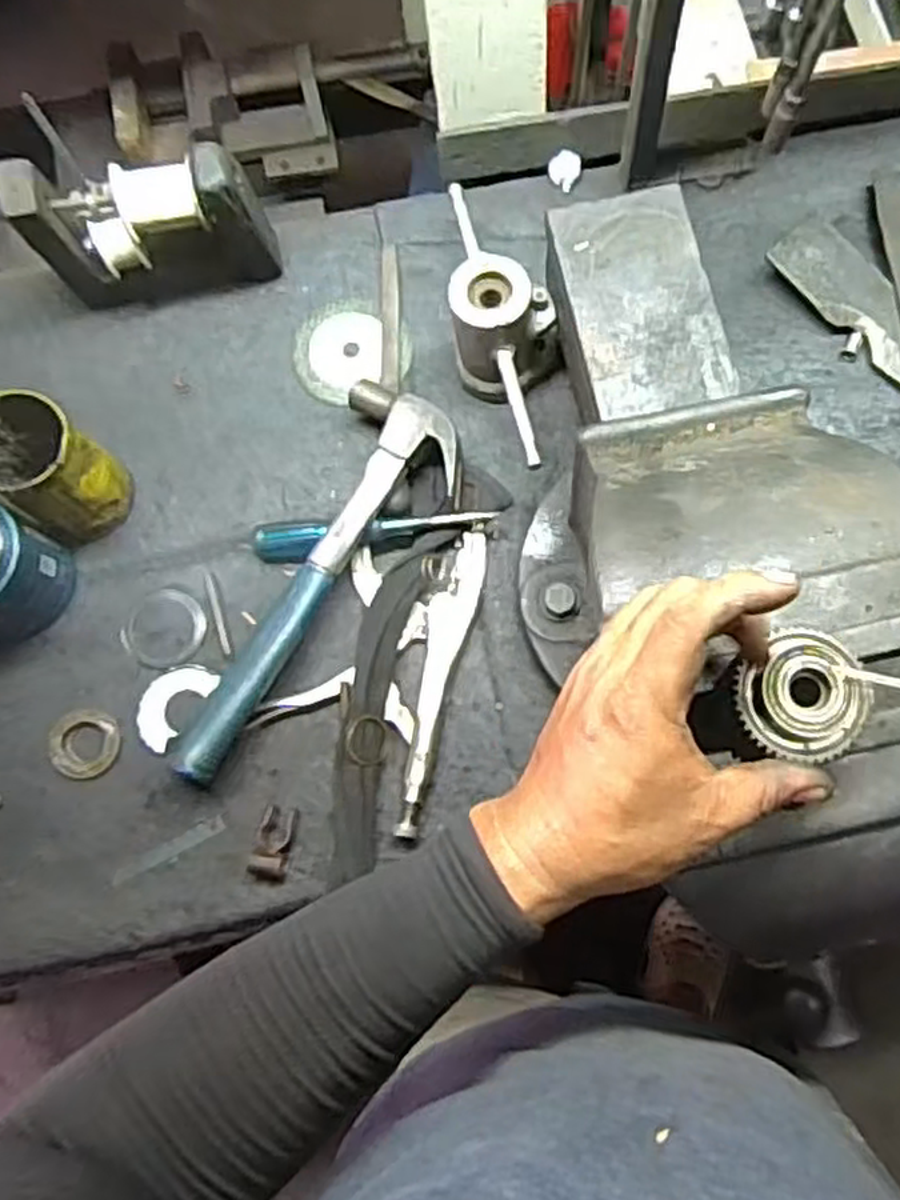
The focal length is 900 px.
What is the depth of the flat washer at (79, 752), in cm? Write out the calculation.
Edge pixels: (47, 745), (122, 745)
Real size: about 5.7 cm
Apparent size = 122 - 47 = 75 px
Depth = focal length * real size / apparent size = 900 * 5.7 / 75 = 68.4 cm
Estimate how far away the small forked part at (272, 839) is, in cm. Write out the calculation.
Edge pixels: (281, 807), (263, 881)
Real size: about 5.6 cm
Apparent size = sqrt((281 - 263)^2 + (881 - 807)^2) = 76 px
Depth = focal length * real size / apparent size = 900 * 5.6 / 76 = 66.3 cm
